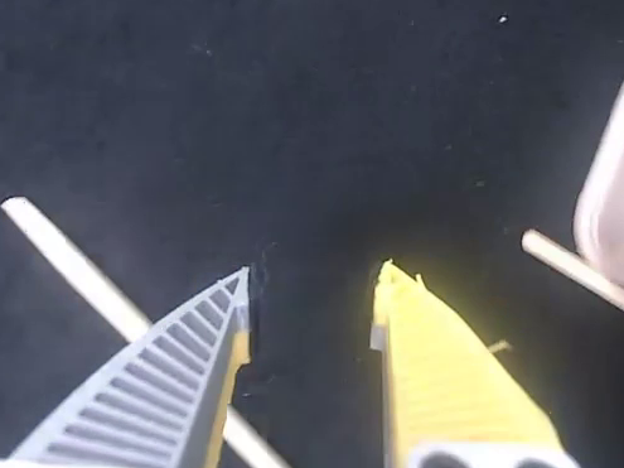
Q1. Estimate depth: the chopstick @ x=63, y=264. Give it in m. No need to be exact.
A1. 0.16 m

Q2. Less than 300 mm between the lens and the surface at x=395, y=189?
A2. yes

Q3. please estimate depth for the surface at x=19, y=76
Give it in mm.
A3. 146 mm

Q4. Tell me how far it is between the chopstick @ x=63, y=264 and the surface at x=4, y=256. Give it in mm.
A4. 15 mm

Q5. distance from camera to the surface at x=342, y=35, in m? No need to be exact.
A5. 0.15 m

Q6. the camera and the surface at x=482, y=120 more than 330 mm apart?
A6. no

